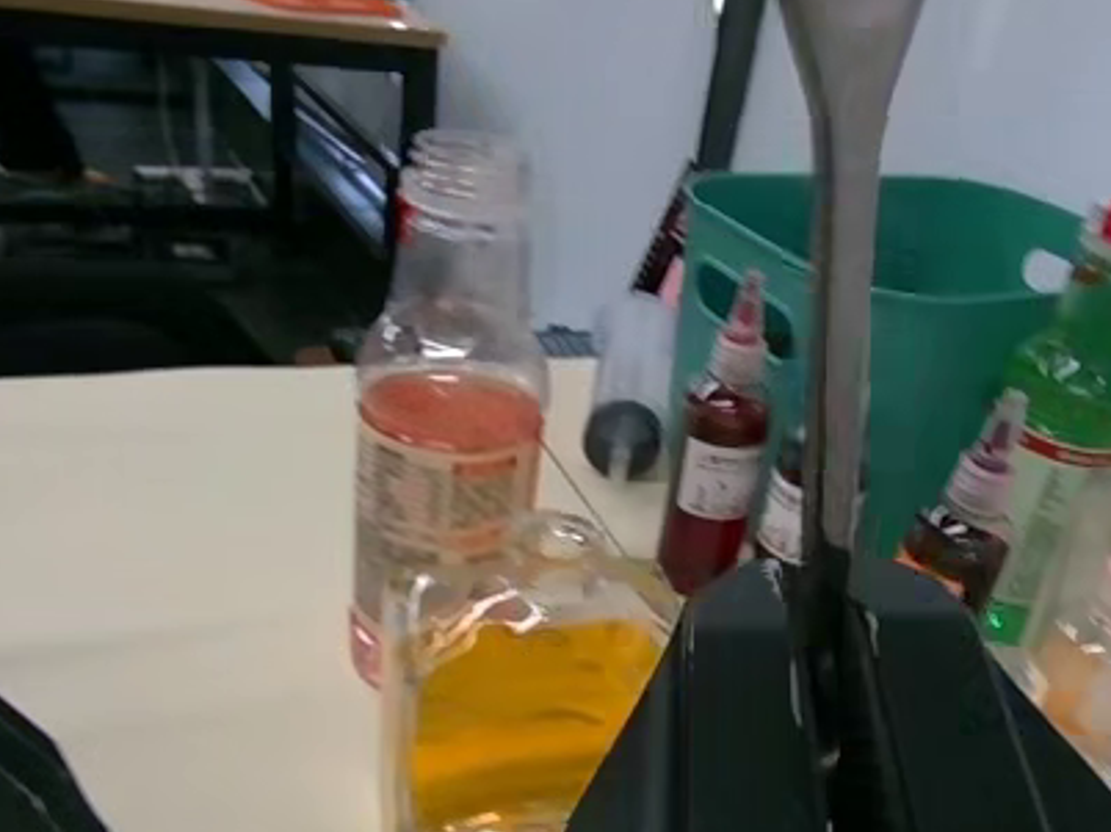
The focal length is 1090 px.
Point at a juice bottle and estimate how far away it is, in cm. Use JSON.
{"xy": [451, 363], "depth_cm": 33.5}
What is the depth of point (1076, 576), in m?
0.354
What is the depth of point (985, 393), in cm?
47.1
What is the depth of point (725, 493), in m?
0.451
